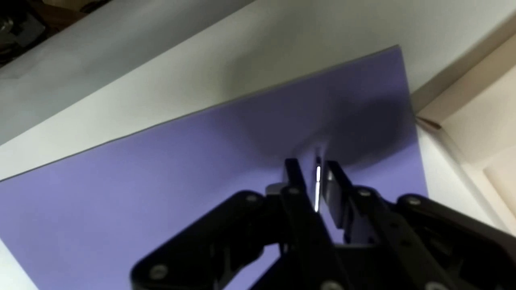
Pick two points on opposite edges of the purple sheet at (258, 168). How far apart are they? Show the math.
True size ~ 25.8 cm
Endpoints: (8, 248), (412, 120)
Size in the image = sqrt((412 - 8)**2 + (248 - 120)**2) = 424 px
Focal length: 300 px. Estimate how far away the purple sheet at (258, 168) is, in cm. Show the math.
Depth = focal length * true size / size in the image = 300 * 25.8 / 424 = 18.3 cm
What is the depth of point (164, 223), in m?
0.19
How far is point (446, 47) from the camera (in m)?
0.16
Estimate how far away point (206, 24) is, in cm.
15.3
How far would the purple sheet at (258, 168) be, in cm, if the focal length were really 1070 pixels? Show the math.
Depth = focal length * true size / size in the image = 1070 * 25.8 / 424 = 65.1 cm
